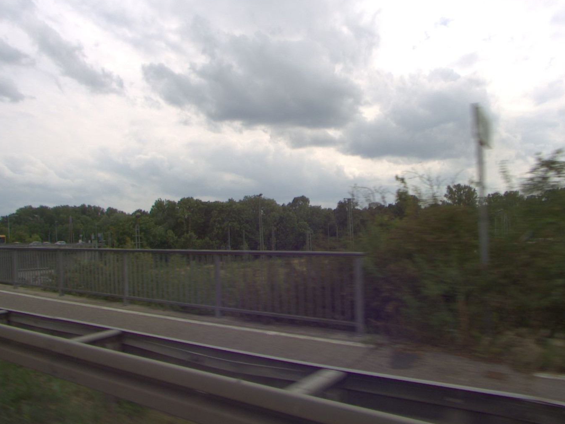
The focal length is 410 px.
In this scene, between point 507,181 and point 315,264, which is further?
point 315,264

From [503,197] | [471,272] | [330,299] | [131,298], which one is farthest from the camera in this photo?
[131,298]

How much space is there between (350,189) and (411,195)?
1.79 meters

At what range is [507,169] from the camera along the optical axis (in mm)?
4872

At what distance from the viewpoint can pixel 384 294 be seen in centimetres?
514

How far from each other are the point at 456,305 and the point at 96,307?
624 centimetres

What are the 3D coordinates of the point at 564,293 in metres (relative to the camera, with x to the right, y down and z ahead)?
(3.01, 0.83, 4.25)

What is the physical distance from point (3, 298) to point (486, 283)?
9.51 meters

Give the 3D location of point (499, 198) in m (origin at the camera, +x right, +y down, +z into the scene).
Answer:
(2.75, -0.17, 5.14)

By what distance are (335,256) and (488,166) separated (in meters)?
2.05

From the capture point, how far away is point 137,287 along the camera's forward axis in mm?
8326

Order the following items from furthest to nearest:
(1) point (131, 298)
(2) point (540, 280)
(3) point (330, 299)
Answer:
(1) point (131, 298) → (3) point (330, 299) → (2) point (540, 280)

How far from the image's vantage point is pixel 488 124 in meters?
4.70

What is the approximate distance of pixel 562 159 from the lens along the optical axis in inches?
196

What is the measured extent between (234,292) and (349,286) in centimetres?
196

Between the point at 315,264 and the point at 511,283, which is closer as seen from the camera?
the point at 511,283

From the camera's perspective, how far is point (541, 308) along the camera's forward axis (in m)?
4.03

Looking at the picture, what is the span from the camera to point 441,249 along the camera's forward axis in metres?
5.05

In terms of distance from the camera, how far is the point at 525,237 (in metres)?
5.00

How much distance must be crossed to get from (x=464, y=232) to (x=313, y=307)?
228 centimetres

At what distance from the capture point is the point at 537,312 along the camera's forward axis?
399cm

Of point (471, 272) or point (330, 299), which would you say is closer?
point (471, 272)

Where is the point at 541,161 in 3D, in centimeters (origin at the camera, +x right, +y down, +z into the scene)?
(336, -62, 526)
